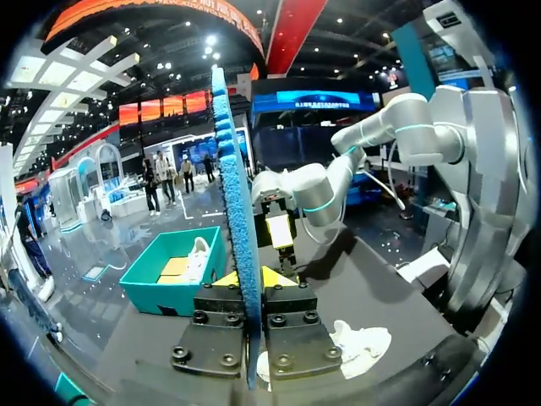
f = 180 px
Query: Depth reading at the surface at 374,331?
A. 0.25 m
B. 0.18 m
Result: A
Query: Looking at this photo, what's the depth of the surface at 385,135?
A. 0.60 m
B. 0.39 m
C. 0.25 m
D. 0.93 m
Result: B
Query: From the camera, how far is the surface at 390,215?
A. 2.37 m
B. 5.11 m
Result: A
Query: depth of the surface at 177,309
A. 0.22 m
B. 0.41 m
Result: B
